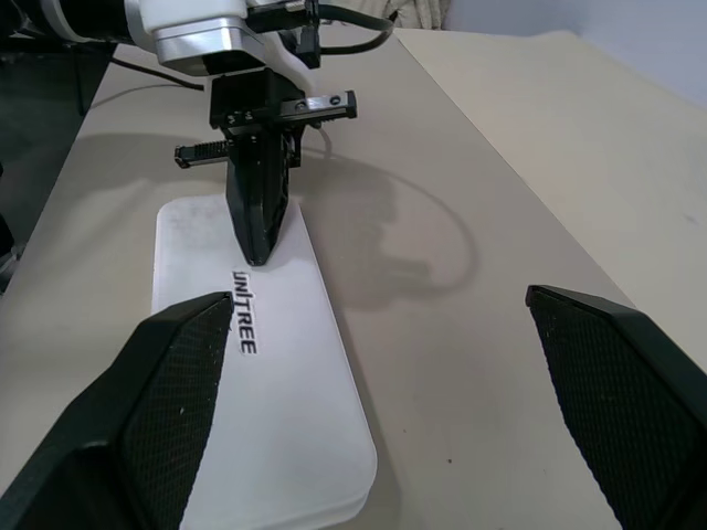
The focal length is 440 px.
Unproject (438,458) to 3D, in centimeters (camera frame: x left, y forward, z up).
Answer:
(-4.1, 19.5, -8.7)

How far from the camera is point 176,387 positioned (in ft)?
0.227

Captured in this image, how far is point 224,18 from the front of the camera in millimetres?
191

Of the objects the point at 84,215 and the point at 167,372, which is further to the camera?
the point at 84,215

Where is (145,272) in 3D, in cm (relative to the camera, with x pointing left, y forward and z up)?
(12.0, 25.9, -0.4)

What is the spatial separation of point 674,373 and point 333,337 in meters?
0.175

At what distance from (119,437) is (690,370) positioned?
0.262 feet

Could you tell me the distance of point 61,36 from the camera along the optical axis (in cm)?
26.4

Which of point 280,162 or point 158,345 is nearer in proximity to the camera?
point 158,345

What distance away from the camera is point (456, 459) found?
0.639ft

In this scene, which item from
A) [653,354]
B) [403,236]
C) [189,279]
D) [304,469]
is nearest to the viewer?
[653,354]

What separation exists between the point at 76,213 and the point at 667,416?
12.79 inches

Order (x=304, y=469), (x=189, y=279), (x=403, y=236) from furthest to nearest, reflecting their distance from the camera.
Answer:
(x=403, y=236)
(x=189, y=279)
(x=304, y=469)

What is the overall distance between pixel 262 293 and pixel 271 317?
0.055ft

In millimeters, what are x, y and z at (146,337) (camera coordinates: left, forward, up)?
(33, 70, -12)

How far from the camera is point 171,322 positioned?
0.074 m

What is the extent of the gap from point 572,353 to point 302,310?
0.168 m

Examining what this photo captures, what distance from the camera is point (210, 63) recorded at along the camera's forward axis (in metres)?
0.216

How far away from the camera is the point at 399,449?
19.5 centimetres

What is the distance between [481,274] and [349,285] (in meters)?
0.091

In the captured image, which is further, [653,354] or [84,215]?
[84,215]

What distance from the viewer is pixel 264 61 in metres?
0.231

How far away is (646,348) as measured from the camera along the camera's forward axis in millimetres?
67
